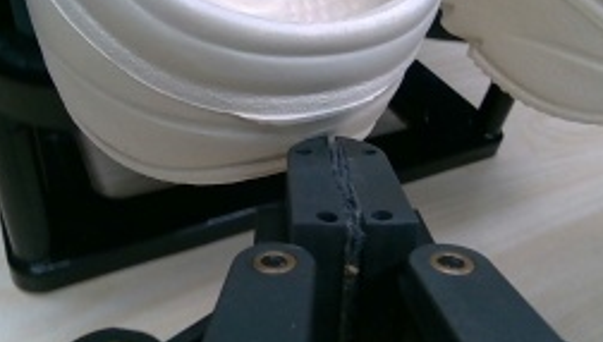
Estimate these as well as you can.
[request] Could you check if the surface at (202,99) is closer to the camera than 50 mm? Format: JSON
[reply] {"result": false}
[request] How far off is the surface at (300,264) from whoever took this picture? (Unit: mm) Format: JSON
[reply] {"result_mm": 71}
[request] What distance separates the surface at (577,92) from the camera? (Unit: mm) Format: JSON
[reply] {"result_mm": 163}
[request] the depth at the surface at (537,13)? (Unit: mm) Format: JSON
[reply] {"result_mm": 153}
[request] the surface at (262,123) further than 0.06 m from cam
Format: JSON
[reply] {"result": true}
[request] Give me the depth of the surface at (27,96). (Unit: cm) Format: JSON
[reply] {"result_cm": 13.8}
